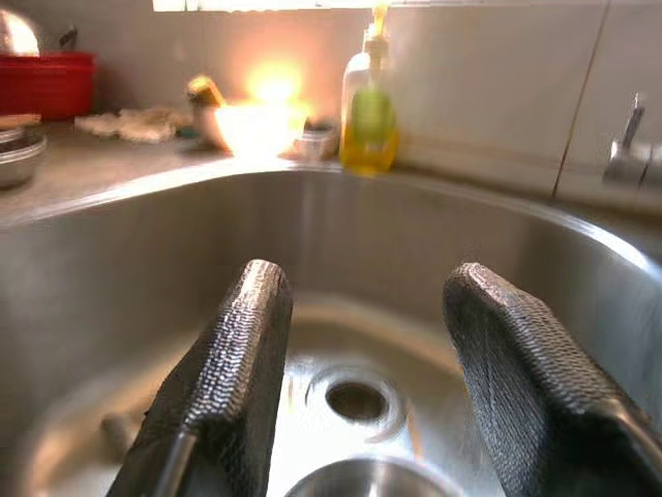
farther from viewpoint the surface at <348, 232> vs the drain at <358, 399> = surface at <348, 232>
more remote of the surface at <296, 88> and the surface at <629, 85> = surface at <296, 88>
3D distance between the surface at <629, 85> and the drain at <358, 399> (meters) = 0.405
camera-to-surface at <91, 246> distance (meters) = 0.365
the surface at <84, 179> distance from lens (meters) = 0.418
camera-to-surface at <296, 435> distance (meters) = 0.398
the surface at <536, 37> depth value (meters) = 0.419
